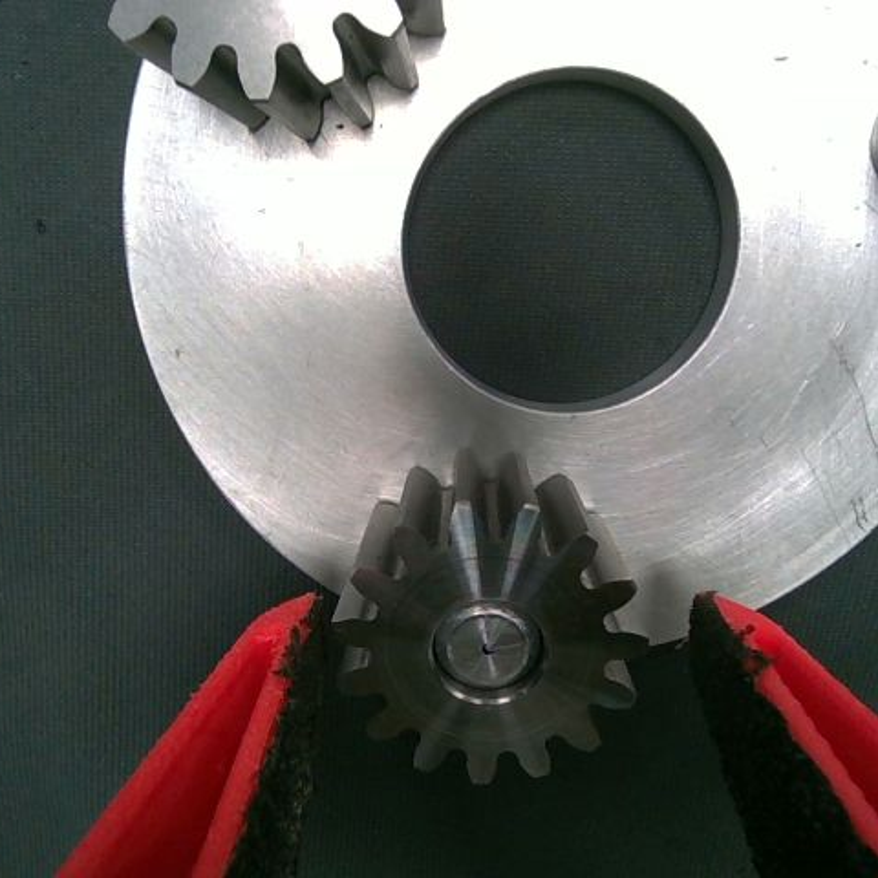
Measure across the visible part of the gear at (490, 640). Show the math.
Real size: about 4.2 cm
Edge pixels: (406, 482), (546, 745)
Size in the image = sqrt((546 - 406)^2 + (745 - 482)^2) = 298 px
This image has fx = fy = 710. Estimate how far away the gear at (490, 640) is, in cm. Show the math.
Depth = focal length * real size / size in the image = 710 * 4.2 / 298 = 10.0 cm
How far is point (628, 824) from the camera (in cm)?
13.9
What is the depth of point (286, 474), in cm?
11.9
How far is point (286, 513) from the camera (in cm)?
12.1
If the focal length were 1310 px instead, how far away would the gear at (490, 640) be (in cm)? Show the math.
Depth = focal length * real size / size in the image = 1310 * 4.2 / 298 = 18.5 cm
